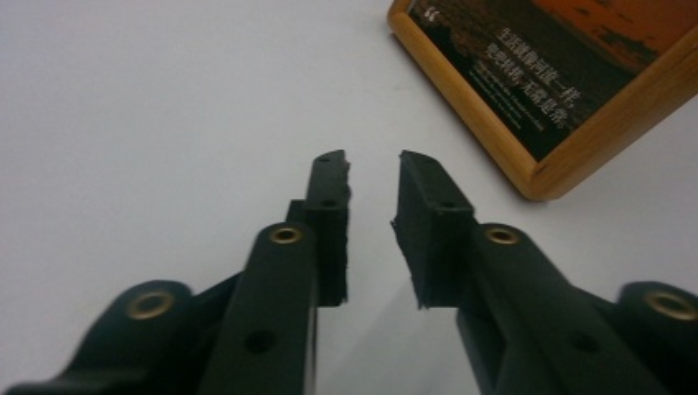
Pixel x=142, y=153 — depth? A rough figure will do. ~0.18 meters
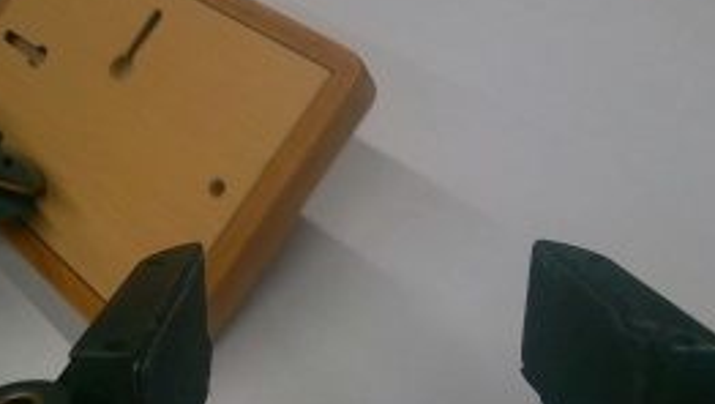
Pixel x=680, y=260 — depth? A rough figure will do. ~0.24 meters
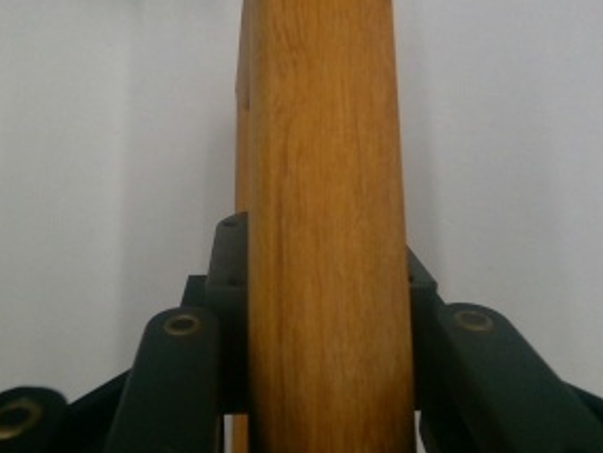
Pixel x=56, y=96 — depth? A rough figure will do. ~0.20 meters
